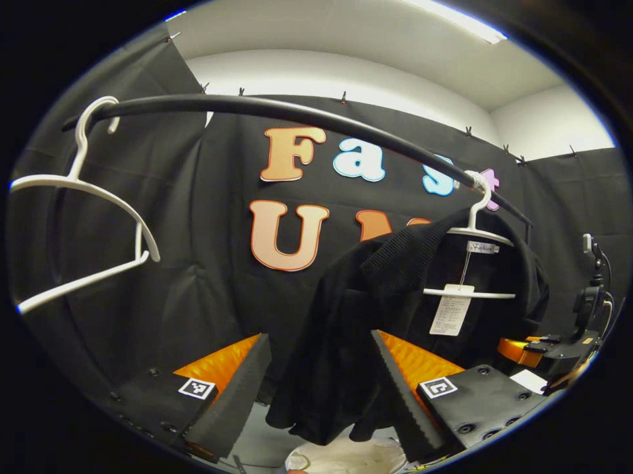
How far does the spot at pixel (373, 313) lie from the point of view of this shot? Write numbers in words. twenty-five centimetres
How much is the distance from the spot at pixel (467, 284) to the spot at pixel (380, 276)? Write numbers in words. thirteen centimetres
Tell me which of the spot at pixel (446, 136) and the spot at pixel (380, 276) is more distant from the lens. the spot at pixel (446, 136)
Between the spot at pixel (467, 284) and the spot at pixel (300, 103), how much farther out is the latter? Write numbers in words. seventy-one centimetres
Checking: how far is the spot at pixel (357, 104) from my camera right now? Write numbers in words. ninety-five centimetres
What's the distance to the spot at pixel (328, 365) from the camera position? Write numbers in words. twenty-six centimetres
